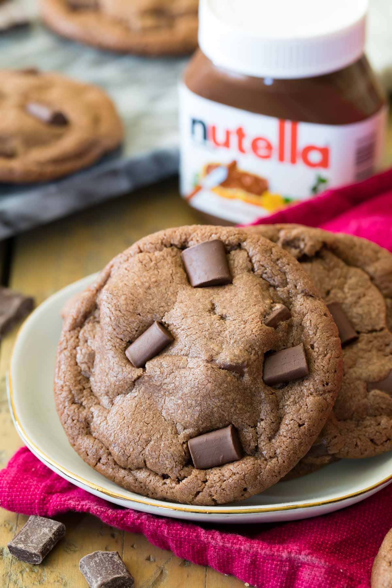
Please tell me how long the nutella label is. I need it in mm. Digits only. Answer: 86
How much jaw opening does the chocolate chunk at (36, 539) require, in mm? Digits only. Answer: 12
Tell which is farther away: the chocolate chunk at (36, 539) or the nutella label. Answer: nutella label
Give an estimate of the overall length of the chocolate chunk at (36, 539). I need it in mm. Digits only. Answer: 19
